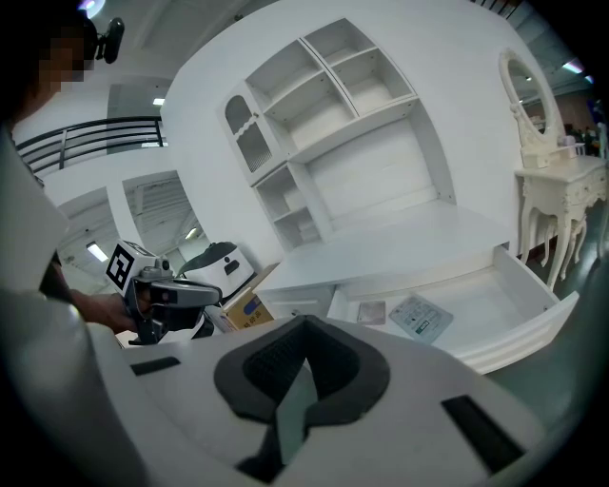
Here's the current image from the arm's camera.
<question>What is the Euclidean distance between the surface at x=353, y=304 and the palette near x=419, y=317 in millimetres?</question>
<answer>223</answer>
<question>I need to know: is the compact near x=370, y=311 over 900 mm from the camera? Write 1 for yes and 0 for no.</question>
<answer>0</answer>
<question>Which is farther from the spot the photo was taken from, the palette near x=419, y=317 or the surface at x=247, y=258?</question>
<answer>surface at x=247, y=258</answer>
<question>distance from the surface at x=247, y=258 to the compact near x=370, y=311 in millimetres?</question>
<answer>1426</answer>
<question>Depth reading at the surface at x=366, y=165 in millimetres?</question>
<answer>763</answer>
<question>Work out whether the surface at x=209, y=153 or the surface at x=353, y=304 is the more distant one.</question>
<answer>surface at x=209, y=153</answer>
